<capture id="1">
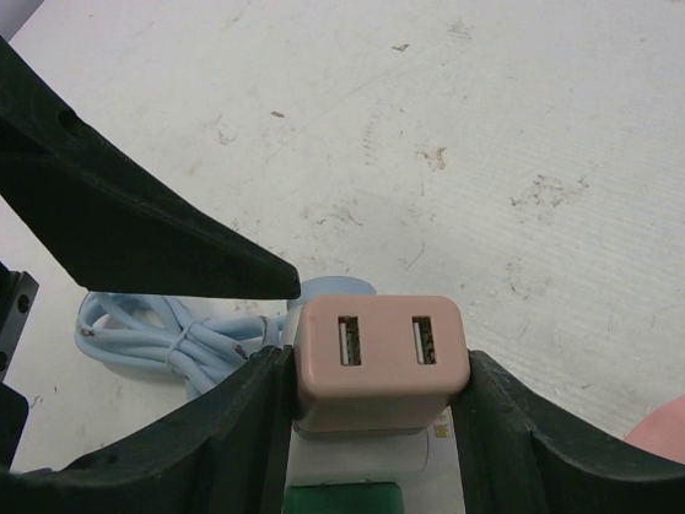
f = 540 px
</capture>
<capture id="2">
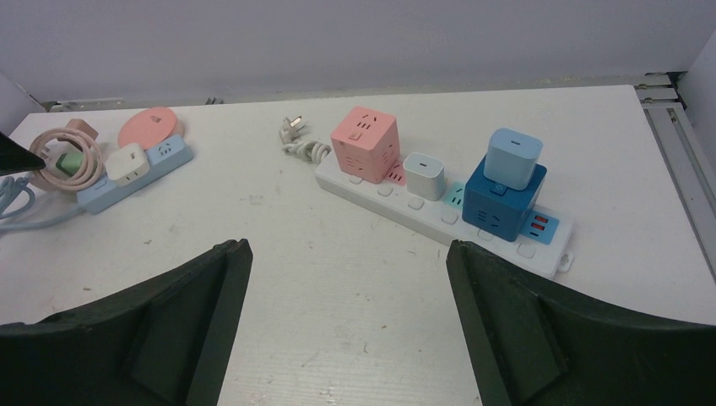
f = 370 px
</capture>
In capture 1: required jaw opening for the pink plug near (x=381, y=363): 4.0 centimetres
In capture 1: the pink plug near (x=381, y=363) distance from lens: 12.2 centimetres
